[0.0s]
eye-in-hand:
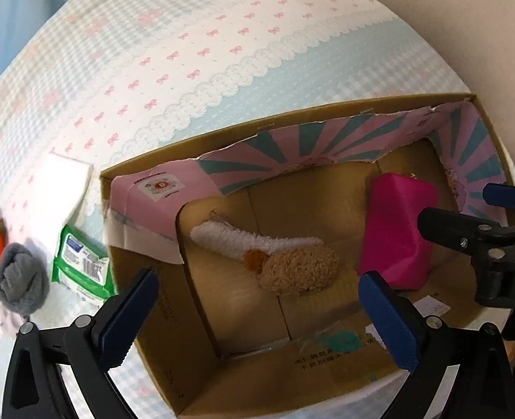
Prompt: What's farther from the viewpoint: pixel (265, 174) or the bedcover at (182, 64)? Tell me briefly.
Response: Looks like the bedcover at (182, 64).

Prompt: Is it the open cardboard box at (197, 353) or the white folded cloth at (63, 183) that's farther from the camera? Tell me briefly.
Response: It would be the white folded cloth.

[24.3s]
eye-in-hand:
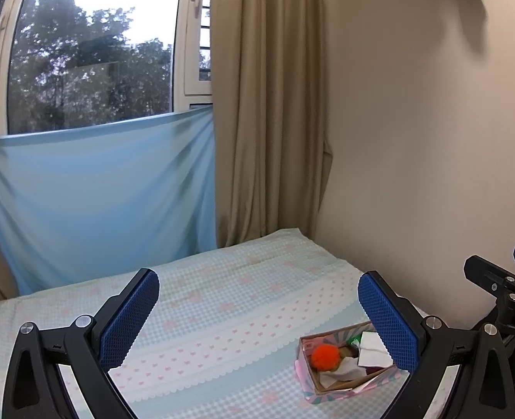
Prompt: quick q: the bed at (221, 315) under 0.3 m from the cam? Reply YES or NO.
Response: NO.

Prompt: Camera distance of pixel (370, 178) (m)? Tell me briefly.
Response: Estimated at 0.900 m.

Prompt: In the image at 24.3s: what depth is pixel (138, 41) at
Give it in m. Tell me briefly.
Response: The depth is 0.675 m.

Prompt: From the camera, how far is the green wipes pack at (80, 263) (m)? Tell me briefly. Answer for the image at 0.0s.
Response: Maybe 0.202 m.

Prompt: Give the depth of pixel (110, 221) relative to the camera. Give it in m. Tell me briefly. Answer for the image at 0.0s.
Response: 0.132 m or so.

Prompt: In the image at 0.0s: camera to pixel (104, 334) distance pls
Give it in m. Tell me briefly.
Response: About 0.061 m from the camera.

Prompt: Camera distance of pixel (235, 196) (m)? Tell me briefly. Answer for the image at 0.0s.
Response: Roughly 0.223 m.

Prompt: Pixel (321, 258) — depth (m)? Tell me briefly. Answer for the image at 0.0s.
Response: Its depth is about 0.195 m.

